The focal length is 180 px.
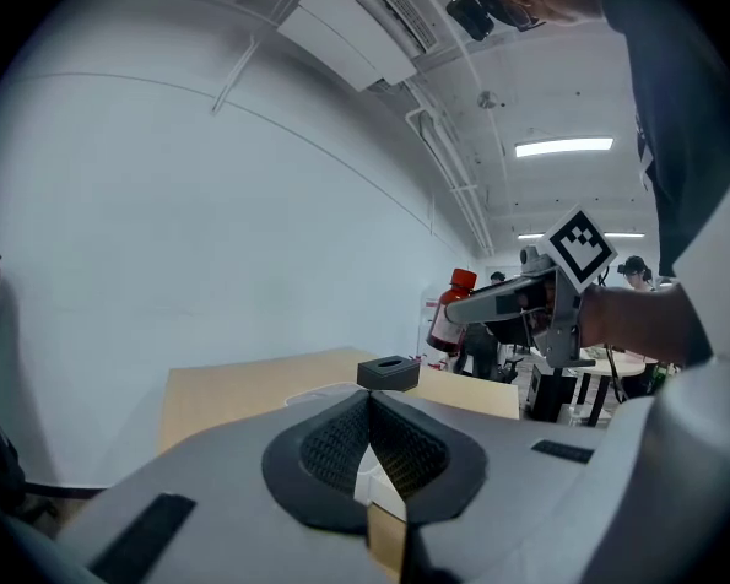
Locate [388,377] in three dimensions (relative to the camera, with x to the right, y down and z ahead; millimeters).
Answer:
(73, 267, 542)

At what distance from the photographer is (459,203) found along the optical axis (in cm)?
253.1

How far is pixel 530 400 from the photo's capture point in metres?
1.338

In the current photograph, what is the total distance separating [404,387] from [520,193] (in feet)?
15.491

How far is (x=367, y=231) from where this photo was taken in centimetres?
146.8

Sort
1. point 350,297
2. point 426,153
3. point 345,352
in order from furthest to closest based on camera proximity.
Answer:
point 426,153, point 350,297, point 345,352

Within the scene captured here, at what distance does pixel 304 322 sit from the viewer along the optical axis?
3.446ft

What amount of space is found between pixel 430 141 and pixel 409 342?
2.154 meters

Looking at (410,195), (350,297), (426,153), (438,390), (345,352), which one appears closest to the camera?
(438,390)

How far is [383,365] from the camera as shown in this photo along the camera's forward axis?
24.98 inches

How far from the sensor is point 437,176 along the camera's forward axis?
2.746m

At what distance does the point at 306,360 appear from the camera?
90.4cm

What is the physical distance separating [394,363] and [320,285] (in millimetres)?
690

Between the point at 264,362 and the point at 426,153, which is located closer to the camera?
the point at 264,362

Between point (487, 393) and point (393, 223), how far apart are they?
158.9cm

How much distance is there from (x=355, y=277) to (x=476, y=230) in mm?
3155

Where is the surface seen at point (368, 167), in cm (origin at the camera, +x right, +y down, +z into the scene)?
(2.9, -111.1, 148.5)

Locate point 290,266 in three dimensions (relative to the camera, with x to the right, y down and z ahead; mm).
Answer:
(-415, -142, 988)

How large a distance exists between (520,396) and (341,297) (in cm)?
236.0

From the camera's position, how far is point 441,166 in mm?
1881

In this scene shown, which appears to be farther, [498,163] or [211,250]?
[498,163]

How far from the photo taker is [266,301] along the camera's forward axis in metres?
0.887

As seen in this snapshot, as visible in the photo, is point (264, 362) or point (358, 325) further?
point (358, 325)
